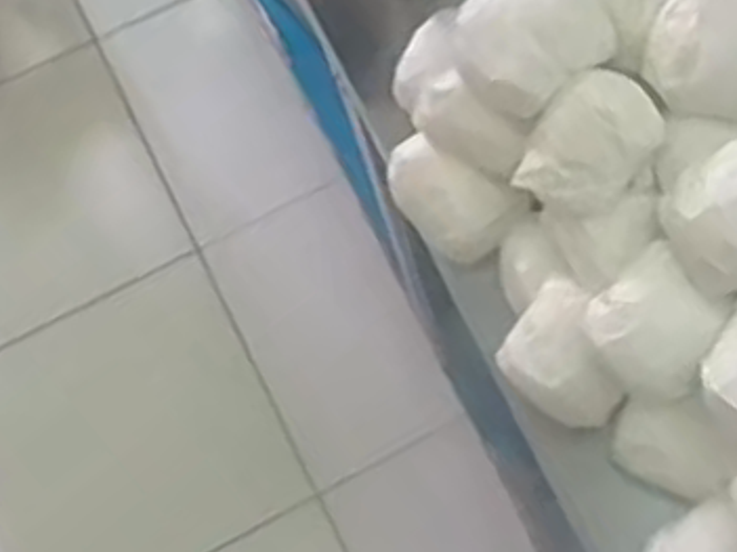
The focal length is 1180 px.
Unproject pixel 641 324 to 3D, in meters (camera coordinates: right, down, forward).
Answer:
(0.145, 0.026, 0.615)

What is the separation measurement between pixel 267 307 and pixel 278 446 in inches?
8.35

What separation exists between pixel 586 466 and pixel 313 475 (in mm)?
951

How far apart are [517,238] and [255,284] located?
1.063 meters

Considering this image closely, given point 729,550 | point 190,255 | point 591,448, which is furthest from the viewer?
point 190,255

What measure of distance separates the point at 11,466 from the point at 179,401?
9.11 inches

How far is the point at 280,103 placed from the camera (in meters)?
2.054

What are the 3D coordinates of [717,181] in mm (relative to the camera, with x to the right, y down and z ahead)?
(178, -49, 588)

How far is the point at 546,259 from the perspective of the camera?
69.3cm

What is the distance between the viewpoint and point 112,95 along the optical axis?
1840mm

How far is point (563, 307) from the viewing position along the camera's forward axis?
0.657 metres

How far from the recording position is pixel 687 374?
61.7 centimetres

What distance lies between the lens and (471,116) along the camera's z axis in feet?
2.244

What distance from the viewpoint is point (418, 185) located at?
2.378 ft

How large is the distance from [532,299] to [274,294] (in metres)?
1.078

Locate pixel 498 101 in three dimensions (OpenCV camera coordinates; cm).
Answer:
(7.5, -9.9, 67.2)

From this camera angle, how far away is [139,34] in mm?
1943

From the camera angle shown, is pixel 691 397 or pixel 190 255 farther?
pixel 190 255

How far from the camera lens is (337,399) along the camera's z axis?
5.629 ft

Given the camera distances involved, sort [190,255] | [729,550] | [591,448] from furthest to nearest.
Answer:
1. [190,255]
2. [591,448]
3. [729,550]

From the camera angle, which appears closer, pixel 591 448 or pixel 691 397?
pixel 691 397

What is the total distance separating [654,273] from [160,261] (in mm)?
1202
